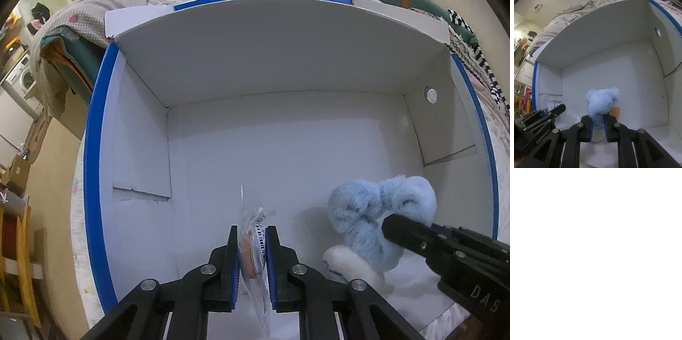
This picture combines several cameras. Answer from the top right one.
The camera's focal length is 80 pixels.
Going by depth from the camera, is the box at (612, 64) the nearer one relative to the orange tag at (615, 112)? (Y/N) N.
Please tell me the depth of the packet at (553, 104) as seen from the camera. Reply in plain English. From the viewpoint of this photo, the packet at (553, 104) is 6.3 in away.
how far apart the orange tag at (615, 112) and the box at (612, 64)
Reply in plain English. A string stretched from the orange tag at (615, 112) to the box at (612, 64) would measure 4.6 in.
